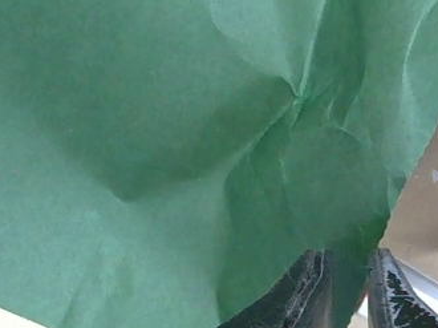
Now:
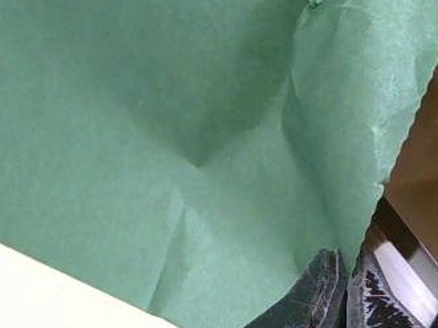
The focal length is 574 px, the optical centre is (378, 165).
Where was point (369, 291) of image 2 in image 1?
on the gripper
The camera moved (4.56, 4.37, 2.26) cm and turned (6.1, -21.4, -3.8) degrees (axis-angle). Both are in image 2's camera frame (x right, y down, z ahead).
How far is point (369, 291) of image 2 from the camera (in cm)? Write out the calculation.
Same point in image 1: it moves with the camera, so can't triangulate
Estimated depth: about 10.8 cm
